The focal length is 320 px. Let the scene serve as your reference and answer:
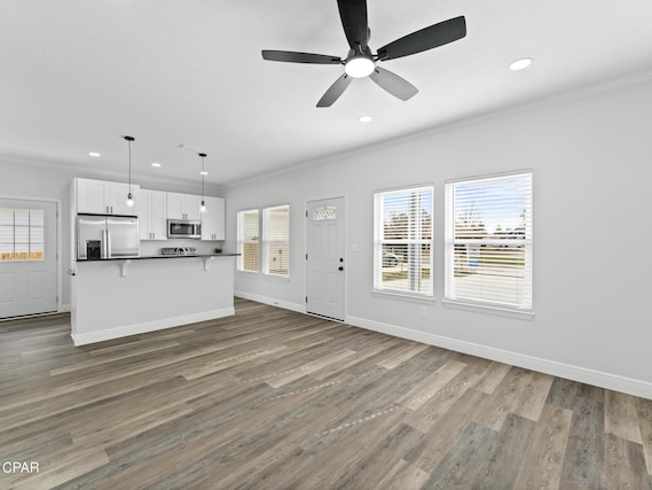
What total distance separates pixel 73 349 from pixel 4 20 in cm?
348

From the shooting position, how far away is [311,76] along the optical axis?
2878mm

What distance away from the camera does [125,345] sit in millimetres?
4103

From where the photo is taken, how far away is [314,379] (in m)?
3.18

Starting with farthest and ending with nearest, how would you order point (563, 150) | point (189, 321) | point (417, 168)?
point (189, 321)
point (417, 168)
point (563, 150)

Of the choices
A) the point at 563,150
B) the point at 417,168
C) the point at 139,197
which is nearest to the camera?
the point at 563,150

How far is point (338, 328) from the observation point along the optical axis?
4998mm

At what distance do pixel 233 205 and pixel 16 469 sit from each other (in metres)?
6.39

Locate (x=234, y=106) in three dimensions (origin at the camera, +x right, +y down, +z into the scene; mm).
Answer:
(-1005, -1514, 3496)

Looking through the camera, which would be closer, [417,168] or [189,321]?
[417,168]

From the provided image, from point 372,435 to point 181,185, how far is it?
710 cm

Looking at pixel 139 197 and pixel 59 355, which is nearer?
pixel 59 355

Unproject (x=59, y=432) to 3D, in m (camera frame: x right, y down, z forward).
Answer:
(-1.88, 1.32, 2.24)

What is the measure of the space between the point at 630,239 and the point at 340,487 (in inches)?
126

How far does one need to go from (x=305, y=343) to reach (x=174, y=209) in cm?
474

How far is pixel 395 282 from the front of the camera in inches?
185

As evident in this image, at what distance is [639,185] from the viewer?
2.87m

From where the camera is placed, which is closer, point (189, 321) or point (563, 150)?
point (563, 150)

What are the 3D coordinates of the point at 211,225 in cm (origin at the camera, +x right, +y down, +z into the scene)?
(-279, -47, 777)

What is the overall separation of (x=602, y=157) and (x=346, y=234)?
3.25 m

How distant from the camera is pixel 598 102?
3.06 metres

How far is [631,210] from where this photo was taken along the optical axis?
2.90 m

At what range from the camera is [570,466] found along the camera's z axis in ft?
6.55
